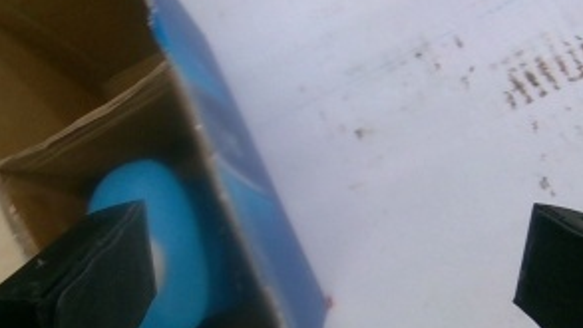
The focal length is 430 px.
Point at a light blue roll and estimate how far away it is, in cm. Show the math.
Position in the image: (197, 291)
Opposite edges: (134, 161), (196, 327)
Span in the image = √((196 − 134)² + (327 − 161)²) = 177 px
True span ≈ 8.1 cm
Depth = focal length × true span ÷ span in the image = 430 × 8.1 ÷ 177 = 19.7 cm
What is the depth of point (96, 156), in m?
0.232
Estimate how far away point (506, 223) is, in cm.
32.7
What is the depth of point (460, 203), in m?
0.331
